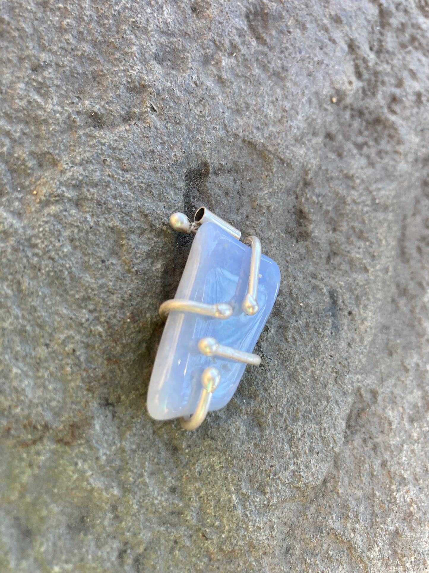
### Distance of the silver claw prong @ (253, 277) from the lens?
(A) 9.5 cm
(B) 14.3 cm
(A)

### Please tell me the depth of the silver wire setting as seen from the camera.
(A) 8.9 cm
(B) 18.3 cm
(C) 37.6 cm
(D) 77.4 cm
(A)

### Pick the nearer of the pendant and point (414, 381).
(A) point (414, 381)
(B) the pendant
(B)

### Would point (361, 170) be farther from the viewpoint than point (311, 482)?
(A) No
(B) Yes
(B)

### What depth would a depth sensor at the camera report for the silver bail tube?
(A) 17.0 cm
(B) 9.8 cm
(B)

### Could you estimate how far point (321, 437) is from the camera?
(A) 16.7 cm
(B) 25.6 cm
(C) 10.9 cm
(C)

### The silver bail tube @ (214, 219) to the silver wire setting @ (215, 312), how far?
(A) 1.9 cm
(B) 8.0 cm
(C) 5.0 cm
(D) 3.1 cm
(A)

